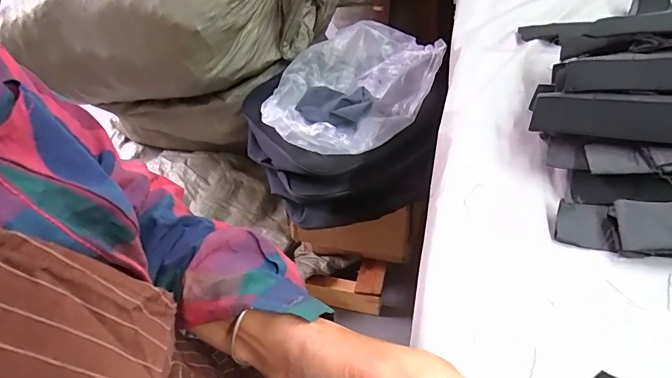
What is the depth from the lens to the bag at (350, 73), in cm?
99.1
